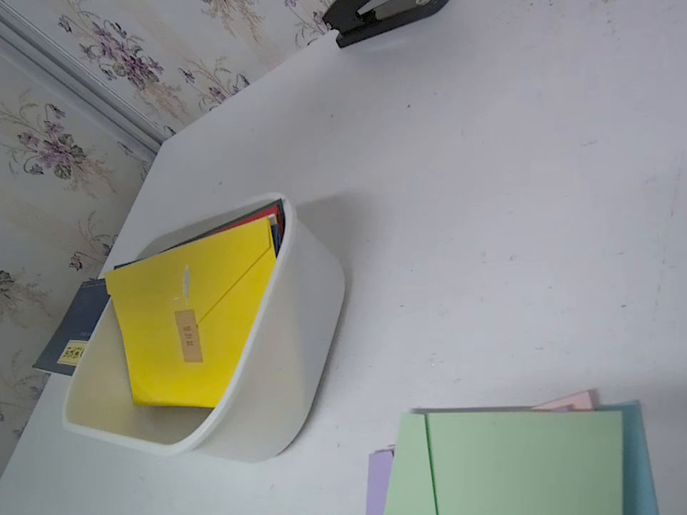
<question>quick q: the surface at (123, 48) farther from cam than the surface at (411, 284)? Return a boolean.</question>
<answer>true</answer>
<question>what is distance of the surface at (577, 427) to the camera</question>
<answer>181 millimeters, roughly.</answer>
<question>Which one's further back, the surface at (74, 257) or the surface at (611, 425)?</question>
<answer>The surface at (74, 257) is the farther one.</answer>
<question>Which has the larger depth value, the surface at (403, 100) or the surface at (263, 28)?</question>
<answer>The surface at (263, 28).</answer>
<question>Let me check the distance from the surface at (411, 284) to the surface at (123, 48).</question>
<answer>Around 674 millimeters, point to point.</answer>
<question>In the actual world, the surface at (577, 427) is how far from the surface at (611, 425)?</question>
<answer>14 millimeters</answer>
